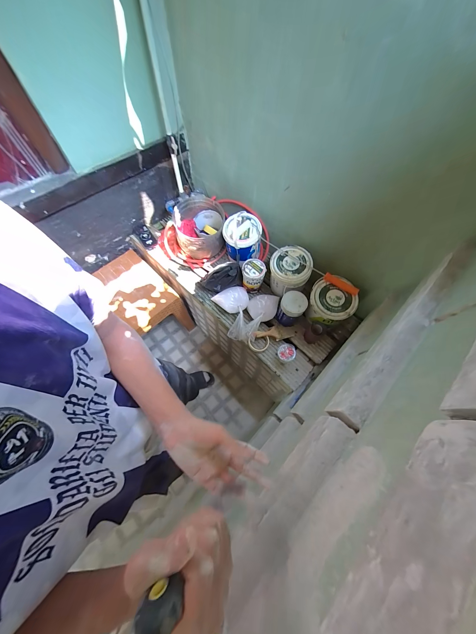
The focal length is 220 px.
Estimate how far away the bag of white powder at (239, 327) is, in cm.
102.3
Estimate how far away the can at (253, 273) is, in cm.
107.9
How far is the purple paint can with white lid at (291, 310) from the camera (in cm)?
100.4
